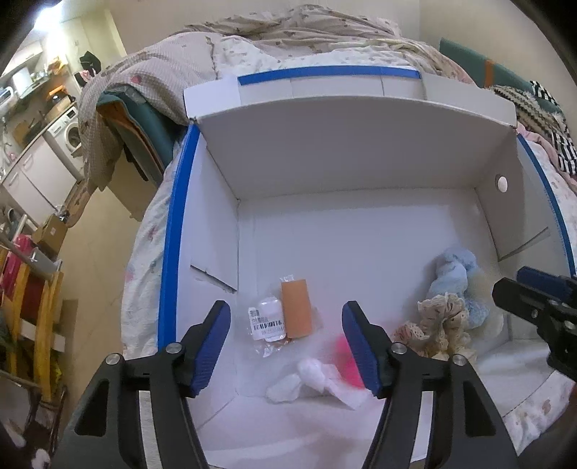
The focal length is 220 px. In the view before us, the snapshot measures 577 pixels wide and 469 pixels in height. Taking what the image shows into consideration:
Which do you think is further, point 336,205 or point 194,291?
point 336,205

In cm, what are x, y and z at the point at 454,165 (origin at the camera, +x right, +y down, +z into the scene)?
(19.3, -9.3, 18.8)

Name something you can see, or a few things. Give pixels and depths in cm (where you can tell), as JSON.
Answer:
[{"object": "crumpled white cloth", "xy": [313, 375], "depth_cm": 16.4}, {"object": "orange packet", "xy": [296, 310], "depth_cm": 18.8}, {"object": "blue plush", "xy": [458, 274], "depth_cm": 15.1}, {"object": "pink rubber toy", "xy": [346, 360], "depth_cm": 17.7}, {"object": "white cardboard box", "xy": [324, 144], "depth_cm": 17.9}, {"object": "cream lace scrunchie", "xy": [440, 324]}]

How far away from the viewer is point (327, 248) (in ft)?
0.727

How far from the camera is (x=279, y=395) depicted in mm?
168

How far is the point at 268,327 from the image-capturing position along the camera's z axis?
0.188 meters

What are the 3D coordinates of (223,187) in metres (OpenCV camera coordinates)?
(-0.062, -0.058, 0.209)

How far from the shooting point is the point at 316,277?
21.3 cm

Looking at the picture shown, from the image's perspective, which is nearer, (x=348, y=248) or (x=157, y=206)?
(x=348, y=248)

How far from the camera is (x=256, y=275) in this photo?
0.222 meters

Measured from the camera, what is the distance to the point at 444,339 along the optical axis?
0.147 meters

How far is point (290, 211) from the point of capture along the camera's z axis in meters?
0.242

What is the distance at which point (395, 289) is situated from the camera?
19.7 centimetres

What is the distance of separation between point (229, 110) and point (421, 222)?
22.3 cm

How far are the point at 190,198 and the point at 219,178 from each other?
7.1 cm

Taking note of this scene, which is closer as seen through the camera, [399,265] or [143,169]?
[399,265]

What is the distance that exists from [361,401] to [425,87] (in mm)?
485

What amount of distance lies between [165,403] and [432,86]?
0.491 metres
